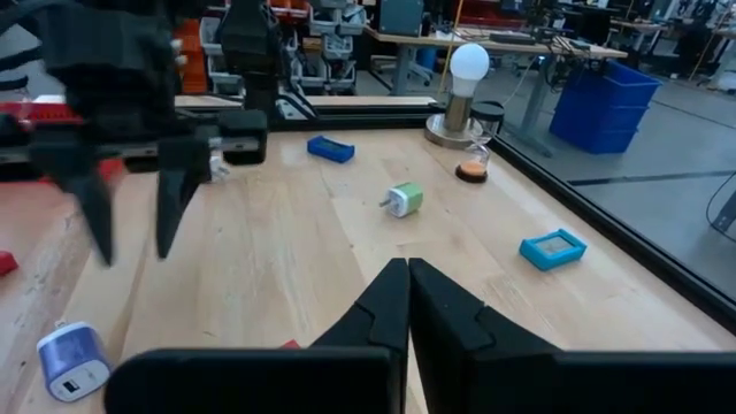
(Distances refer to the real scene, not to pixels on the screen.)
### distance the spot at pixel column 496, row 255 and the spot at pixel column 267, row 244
23.5 centimetres.

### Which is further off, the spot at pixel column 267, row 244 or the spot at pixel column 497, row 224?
The spot at pixel column 497, row 224.

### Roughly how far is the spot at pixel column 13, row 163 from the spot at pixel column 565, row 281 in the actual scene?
45.4 centimetres.

